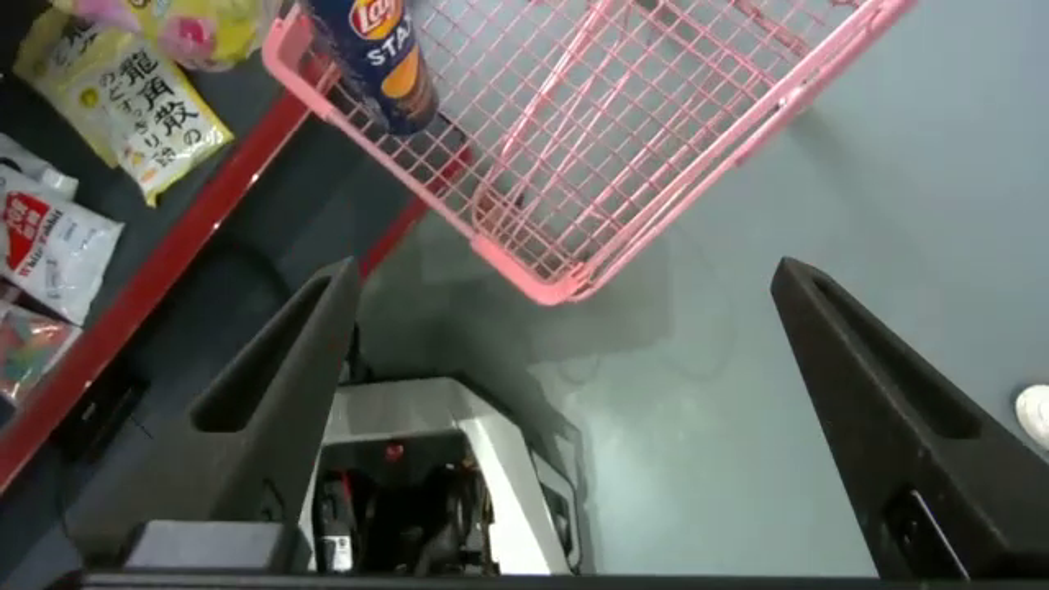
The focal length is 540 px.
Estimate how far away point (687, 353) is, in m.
1.033
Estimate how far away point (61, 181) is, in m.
0.638
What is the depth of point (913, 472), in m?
0.076
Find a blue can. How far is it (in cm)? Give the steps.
Position in the image: (377, 68)
Opposite edges: (344, 74), (416, 34)
Size in the image = √((416 - 344)² + (74 - 34)²) = 82 px
True size ≈ 6.2 cm
Depth = focal length · true size / size in the image = 540 · 6.2 / 82 = 40.8 cm
